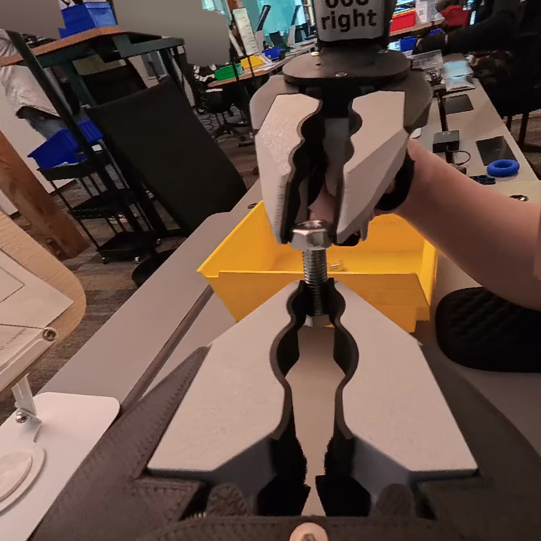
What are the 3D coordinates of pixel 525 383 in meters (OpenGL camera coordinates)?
(0.258, -0.112, -0.291)

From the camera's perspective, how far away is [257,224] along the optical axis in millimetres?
591

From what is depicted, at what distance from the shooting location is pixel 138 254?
2.58 meters

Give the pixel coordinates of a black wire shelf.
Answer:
(95,191)

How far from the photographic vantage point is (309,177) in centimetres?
18.7

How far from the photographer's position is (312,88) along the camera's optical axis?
0.19 m

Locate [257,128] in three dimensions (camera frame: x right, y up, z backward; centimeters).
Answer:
(-0.4, 6.5, -16.7)

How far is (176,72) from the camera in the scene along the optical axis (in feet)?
10.47

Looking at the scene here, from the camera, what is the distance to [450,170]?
273mm

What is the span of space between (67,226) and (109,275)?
72.9 centimetres

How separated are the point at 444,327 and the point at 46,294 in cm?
43.0

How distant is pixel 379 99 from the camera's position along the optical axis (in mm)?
169

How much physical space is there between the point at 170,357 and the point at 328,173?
0.38 metres

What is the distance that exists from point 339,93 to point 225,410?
17.9cm

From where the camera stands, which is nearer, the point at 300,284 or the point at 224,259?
the point at 300,284

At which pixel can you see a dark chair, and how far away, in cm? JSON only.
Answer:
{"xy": [164, 156], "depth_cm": 104.8}

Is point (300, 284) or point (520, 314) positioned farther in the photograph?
point (520, 314)

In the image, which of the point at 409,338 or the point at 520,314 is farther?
the point at 520,314

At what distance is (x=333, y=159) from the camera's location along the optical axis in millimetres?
211
